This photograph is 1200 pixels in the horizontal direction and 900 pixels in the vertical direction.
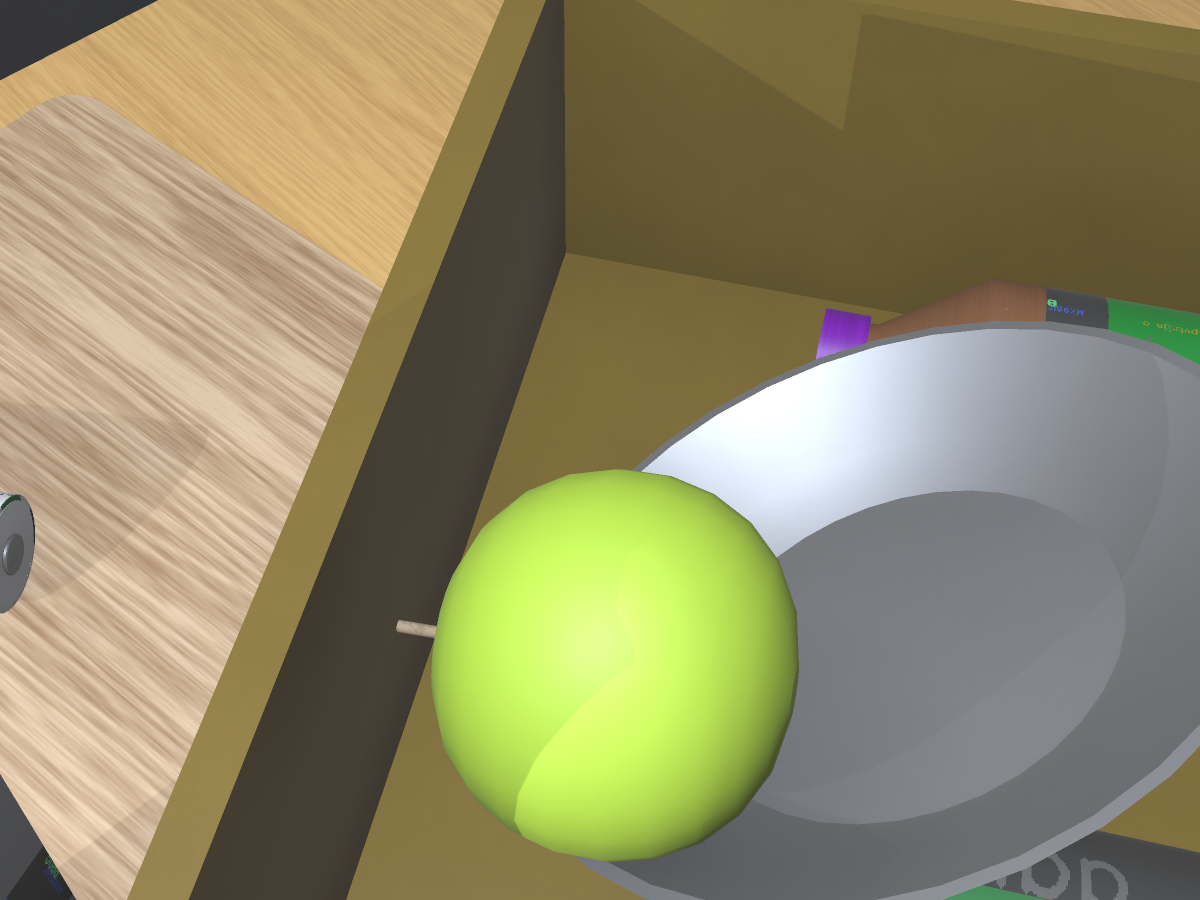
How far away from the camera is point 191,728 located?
17.98 inches

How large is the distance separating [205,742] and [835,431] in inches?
6.98

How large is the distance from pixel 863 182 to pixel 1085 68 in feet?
0.246

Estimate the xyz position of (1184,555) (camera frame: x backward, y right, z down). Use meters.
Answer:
(-0.349, 0.119, 0.022)

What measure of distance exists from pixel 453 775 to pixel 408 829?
0.019 metres

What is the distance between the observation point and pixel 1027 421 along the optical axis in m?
0.400

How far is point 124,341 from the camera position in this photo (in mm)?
537

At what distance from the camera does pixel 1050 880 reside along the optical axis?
34.9 centimetres

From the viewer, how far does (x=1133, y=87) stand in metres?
0.455

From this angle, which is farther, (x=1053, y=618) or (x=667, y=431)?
(x=667, y=431)

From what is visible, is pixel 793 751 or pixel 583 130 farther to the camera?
pixel 583 130

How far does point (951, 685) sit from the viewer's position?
358 mm

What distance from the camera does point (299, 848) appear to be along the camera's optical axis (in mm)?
372

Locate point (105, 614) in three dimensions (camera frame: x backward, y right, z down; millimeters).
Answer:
(-478, -138, 46)

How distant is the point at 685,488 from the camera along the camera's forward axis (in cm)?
32.3

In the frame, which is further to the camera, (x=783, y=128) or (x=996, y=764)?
(x=783, y=128)

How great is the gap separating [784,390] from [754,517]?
3.4 cm
